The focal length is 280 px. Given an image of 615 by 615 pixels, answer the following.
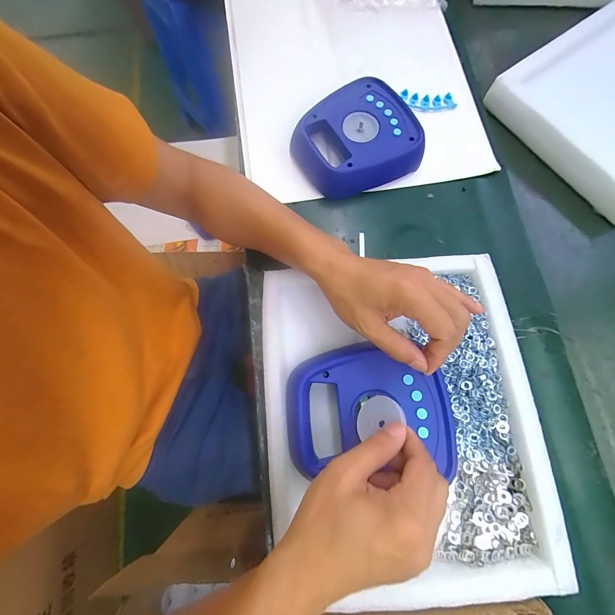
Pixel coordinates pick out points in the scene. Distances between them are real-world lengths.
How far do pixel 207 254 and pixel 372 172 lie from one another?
0.619 meters

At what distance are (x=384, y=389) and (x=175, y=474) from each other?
0.352 m

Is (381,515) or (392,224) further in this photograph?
(392,224)

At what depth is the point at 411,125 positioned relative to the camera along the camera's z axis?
39.5 centimetres

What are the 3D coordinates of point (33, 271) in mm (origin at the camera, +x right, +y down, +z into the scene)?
(-221, -29, 223)

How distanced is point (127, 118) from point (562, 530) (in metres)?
0.604

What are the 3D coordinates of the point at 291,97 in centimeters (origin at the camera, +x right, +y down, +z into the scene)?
(-4.4, -57.3, 75.5)

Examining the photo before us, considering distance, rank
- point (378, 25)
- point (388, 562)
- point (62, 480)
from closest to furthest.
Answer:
point (388, 562), point (62, 480), point (378, 25)

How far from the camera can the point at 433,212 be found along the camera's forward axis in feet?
1.366

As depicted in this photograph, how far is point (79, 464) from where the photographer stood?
0.311m

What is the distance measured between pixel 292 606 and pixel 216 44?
108.7 centimetres

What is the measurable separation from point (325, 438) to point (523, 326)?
300mm

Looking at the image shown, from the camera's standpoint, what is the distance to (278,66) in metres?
0.694

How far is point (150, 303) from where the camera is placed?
1.187 ft

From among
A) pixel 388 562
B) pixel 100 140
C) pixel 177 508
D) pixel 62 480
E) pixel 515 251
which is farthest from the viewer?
pixel 177 508

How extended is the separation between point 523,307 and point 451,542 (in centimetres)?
29.8

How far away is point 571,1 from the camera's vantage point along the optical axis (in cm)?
54.1

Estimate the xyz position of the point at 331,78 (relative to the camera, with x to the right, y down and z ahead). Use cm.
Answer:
(5.4, -51.6, 62.3)

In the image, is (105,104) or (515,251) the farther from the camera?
(515,251)

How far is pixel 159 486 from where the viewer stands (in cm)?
43.4

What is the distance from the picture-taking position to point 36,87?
0.210 m

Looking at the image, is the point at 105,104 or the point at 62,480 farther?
the point at 62,480

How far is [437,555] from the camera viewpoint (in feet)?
0.961
